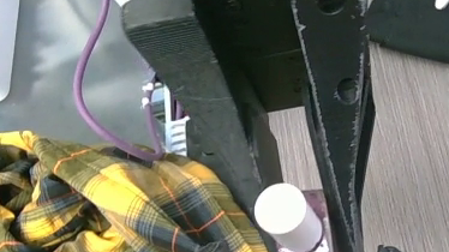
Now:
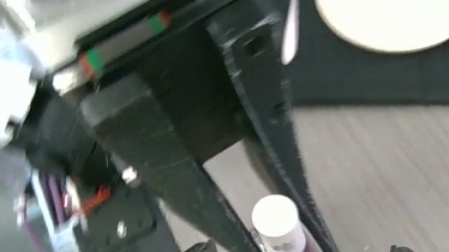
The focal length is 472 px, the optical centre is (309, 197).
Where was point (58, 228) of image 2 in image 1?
[174, 117]
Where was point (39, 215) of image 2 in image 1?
[161, 100]
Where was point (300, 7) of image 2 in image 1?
out of view
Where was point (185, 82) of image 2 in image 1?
moved
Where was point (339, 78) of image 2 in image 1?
out of view
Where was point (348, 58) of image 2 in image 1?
out of view
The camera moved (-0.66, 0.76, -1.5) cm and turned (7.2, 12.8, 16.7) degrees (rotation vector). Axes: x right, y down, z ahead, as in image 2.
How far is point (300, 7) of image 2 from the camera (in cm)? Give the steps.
Match in image 1: out of view, so can't triangulate
Depth ≈ 59.0 cm
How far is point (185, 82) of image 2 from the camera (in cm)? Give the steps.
Match in image 1: it moved, so can't triangulate
Depth ≈ 16.9 cm
